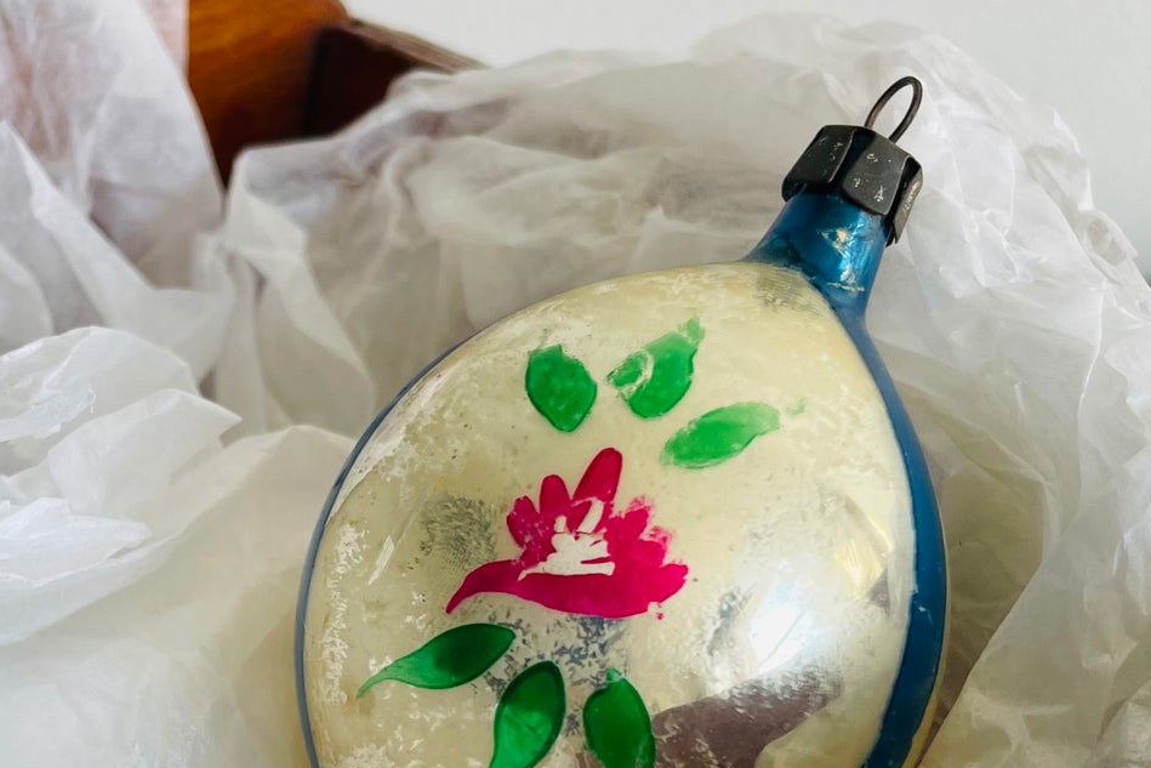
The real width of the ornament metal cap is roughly 0.011 m.
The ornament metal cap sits 0.226 m from the camera.
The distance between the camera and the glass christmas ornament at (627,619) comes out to 0.209 m.
